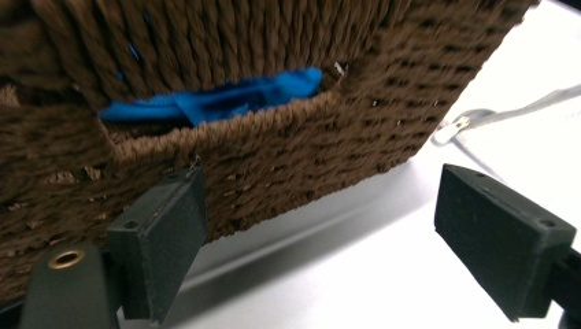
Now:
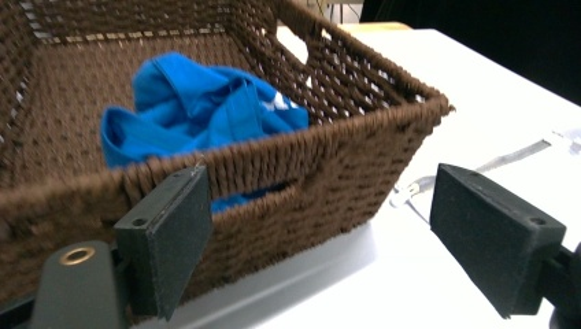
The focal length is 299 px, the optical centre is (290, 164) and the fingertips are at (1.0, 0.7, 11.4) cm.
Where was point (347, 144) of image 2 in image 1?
[419, 9]
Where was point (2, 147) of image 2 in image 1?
out of view
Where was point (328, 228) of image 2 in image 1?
[363, 162]
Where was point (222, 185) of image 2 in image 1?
[232, 55]
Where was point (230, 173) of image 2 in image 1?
[243, 23]
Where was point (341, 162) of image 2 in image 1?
[403, 48]
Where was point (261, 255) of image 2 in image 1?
[280, 193]
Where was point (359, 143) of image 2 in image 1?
[433, 12]
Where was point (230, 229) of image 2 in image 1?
[241, 146]
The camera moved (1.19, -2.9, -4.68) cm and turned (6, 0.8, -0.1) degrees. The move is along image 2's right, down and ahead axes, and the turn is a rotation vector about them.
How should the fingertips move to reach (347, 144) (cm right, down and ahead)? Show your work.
Match in image 1: (419, 9)
Lens distortion: small
With the camera's turn undone = (419, 9) rotated by (-6, -0.8, 0.1) degrees = (408, 48)
Disparity in y = 48 - 144 = -96 px
Pixels from centre = 48 - 164 = -116 px
Depth = (focal length * move down - pixels from centre * move ahead) / disparity = (299 * (-2.9) - (-116) * (-4.68)) / (-96) = (-867.1 - 542.88) / (-96) = -1409.98 / (-96) = 14.7 cm
Right of the camera = (x - centre x) * depth / focal length = (347 - 290) * 14.7 / 299 = 2.8 cm
Down from the camera = (y - centre y) * depth / focal length = (144 - 164) * 14.7 / 299 = -1.0 cm
Offset = (right, down, depth) - fingertips = (2.8, -1.0, 14.7) - (1.0, 0.7, 11.4) = (1.8, -1.7, 3.3) cm
If I closed now, would that point be between the fingertips? no
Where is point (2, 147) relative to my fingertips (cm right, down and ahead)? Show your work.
Match in image 1: out of view, so can't triangulate
Estimated depth ~ 23.4 cm
Right of the camera ~ -22.9 cm
Down from the camera ~ -1.4 cm
Offset = (right, down, depth) - fingertips = (-22.9, -1.4, 23.4) - (1.0, 0.7, 11.4) = (-23.9, -2.1, 12.0) cm
If I closed now, would that point be between the fingertips? no
